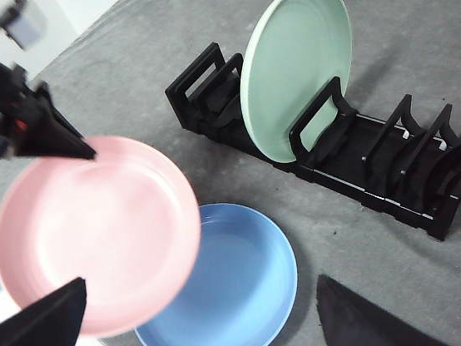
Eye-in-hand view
Operator: How far must the fingertips go to be at the upright green plate at column 294, row 75?
Robot: Distance is 39.2cm.
